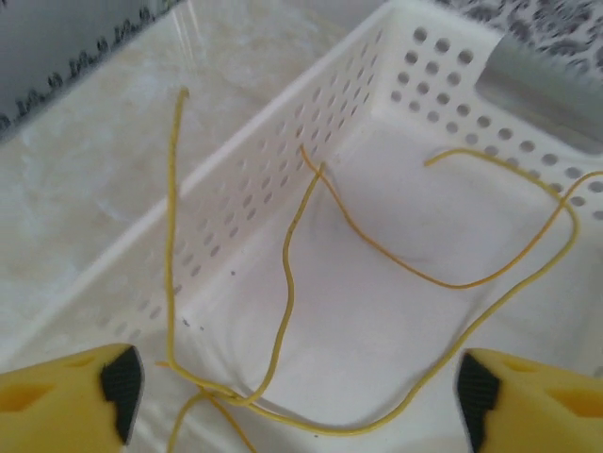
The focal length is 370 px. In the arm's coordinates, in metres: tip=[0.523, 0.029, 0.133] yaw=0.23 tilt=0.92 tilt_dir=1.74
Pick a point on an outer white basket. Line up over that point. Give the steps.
Outer white basket: at (390, 99)
Where the gripper would land: (281, 391)
Offset right in the image ~ 0.073 m
Offset up in the image ~ 0.189 m
Image right, in the arm's axes = (cos(yaw), sin(yaw)) = (cos(0.23), sin(0.23)) = (0.974, 0.228)
Image up, in the arm's axes = (-sin(yaw), cos(yaw)) = (-0.228, 0.974)
Move = offset right * image right + offset up * image up = 0.073 * (0.974, 0.228) + 0.189 * (-0.228, 0.974) = (0.028, 0.201) m
Target = tip + move = (0.523, 0.029) + (0.028, 0.201) = (0.551, 0.230) m
Length of the move = sqrt(0.028**2 + 0.201**2) = 0.203 m
Lined up before the move (within 0.02 m)? 0.203 >= 0.02, so no
